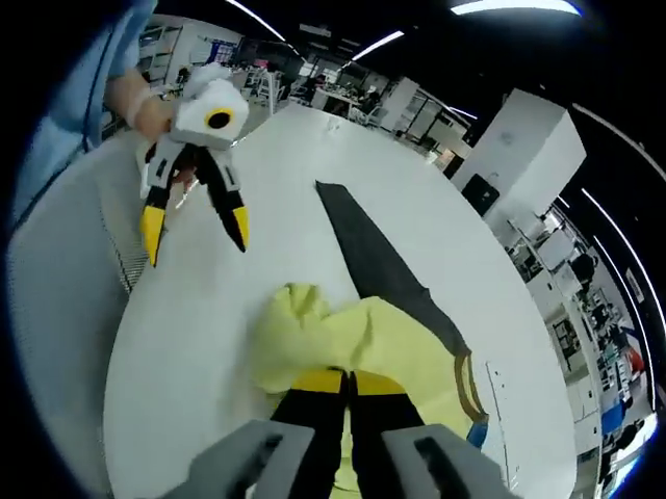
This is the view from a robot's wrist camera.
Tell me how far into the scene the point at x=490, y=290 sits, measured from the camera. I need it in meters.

0.514 m.

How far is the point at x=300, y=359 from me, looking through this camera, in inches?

7.7 in.

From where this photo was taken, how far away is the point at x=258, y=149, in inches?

19.2 in.

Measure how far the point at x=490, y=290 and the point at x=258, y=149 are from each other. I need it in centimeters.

73.6 cm.

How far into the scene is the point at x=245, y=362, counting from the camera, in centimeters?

18.9 cm.

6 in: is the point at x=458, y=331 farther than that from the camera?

Yes.

